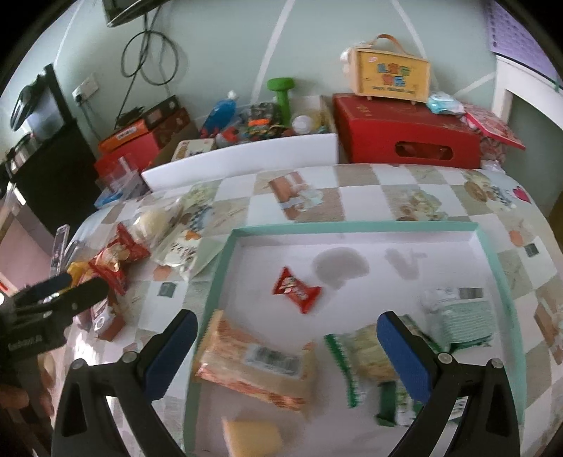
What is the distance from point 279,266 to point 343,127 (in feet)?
1.20

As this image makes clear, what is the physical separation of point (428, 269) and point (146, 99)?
33.22 inches

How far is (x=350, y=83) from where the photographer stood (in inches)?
17.25

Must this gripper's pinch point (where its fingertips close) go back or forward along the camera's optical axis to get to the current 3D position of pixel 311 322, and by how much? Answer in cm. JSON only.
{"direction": "forward", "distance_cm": 5.3}

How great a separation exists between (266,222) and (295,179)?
0.295ft

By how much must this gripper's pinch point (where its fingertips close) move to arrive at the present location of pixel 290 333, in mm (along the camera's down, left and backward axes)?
(38, -4, -50)

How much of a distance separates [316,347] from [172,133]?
25.23 inches

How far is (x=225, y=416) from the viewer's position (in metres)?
0.14

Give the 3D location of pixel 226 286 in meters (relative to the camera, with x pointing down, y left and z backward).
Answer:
(0.039, 0.060, -0.210)

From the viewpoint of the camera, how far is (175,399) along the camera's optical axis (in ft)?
0.50

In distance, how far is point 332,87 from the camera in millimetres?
480

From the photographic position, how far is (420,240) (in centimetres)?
20.8

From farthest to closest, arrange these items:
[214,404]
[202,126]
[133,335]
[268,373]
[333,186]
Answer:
1. [202,126]
2. [333,186]
3. [133,335]
4. [214,404]
5. [268,373]

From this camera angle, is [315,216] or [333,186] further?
[333,186]

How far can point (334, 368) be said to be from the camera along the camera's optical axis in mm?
153

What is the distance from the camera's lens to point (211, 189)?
336mm

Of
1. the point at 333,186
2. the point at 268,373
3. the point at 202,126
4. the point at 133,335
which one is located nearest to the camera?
the point at 268,373

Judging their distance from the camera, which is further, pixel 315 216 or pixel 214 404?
pixel 315 216

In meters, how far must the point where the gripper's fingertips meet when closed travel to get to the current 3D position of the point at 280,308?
0.07

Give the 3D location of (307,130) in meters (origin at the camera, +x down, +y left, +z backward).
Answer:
(-0.234, -0.044, -0.386)

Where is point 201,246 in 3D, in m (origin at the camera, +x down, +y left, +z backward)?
(-0.002, 0.098, -0.240)

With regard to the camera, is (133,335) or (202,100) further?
(202,100)

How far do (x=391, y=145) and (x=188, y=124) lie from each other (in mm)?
582

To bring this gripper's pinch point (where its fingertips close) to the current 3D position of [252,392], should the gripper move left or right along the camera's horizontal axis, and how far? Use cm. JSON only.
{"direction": "left", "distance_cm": 2.3}

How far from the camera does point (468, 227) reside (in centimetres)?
18.5

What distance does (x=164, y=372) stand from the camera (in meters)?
0.07

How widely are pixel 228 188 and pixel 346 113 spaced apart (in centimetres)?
28.5
